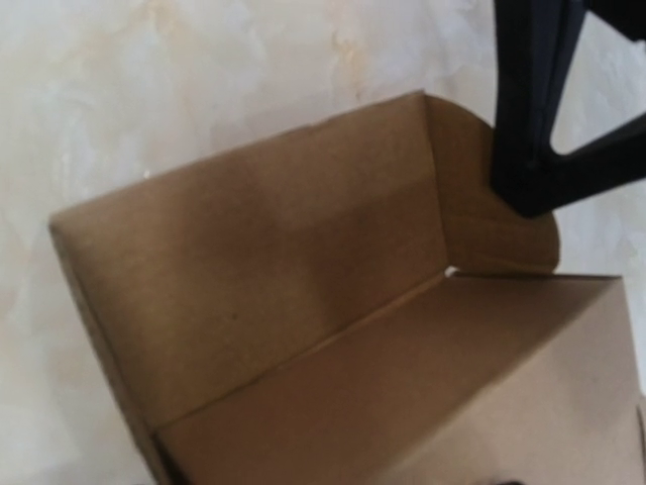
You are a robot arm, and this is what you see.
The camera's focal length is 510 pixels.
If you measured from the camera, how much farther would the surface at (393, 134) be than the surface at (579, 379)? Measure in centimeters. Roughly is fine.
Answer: 4
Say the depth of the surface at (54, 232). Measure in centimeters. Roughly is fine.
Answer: 10
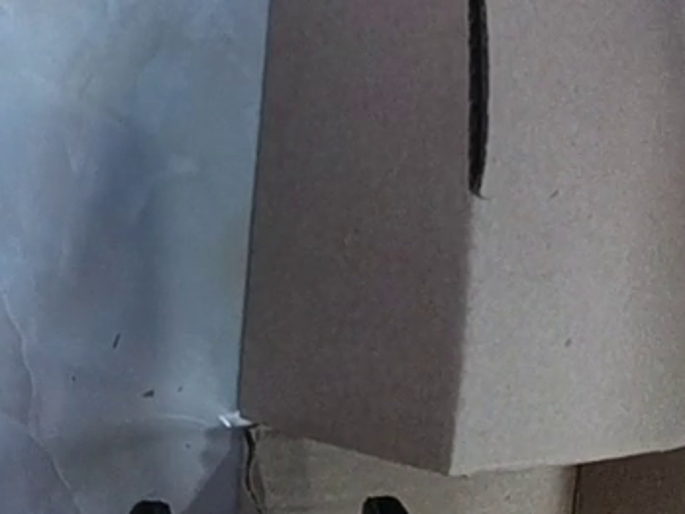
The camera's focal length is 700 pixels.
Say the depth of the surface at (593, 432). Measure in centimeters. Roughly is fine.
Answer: 10
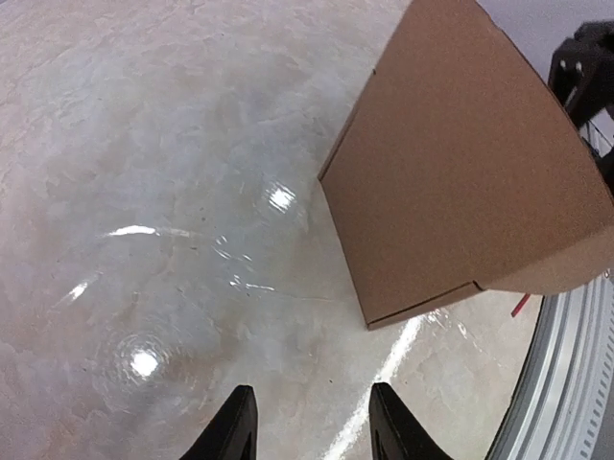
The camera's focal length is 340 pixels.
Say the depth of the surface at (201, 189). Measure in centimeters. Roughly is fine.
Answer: 21
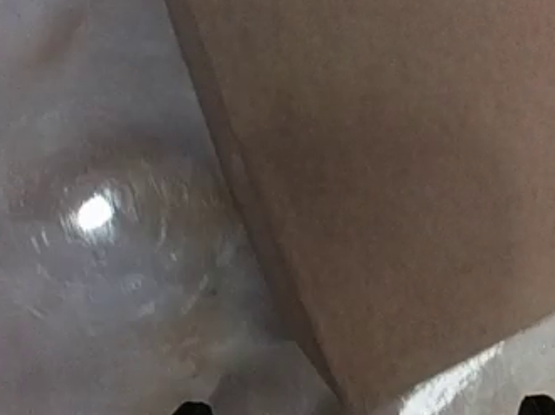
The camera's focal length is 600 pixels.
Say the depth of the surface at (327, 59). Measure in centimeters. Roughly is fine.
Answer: 7
